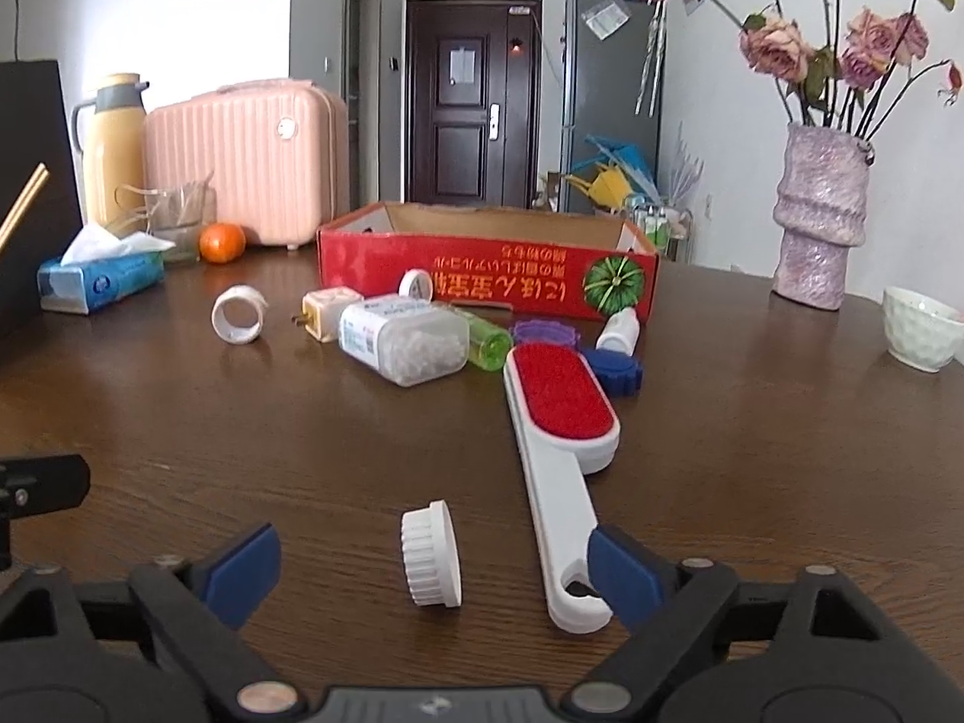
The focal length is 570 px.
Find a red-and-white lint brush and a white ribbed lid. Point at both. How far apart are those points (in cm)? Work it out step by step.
Red-and-white lint brush: at (562, 450), depth ≈ 28.3 cm
White ribbed lid: at (432, 554), depth ≈ 19.8 cm
Gap across the image ≈ 7.1 cm
Depth gap = 28.3 - 19.8 = 8.5 cm
Total distance = √(gap across the image² + depth gap²) = √(7.1² + 8.5²) = 11.1 cm
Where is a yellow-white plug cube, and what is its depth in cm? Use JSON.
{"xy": [329, 313], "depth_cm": 45.6}
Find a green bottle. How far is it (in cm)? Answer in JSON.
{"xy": [487, 343], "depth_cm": 40.6}
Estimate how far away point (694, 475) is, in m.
0.299
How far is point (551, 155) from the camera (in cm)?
454.5
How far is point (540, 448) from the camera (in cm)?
28.3
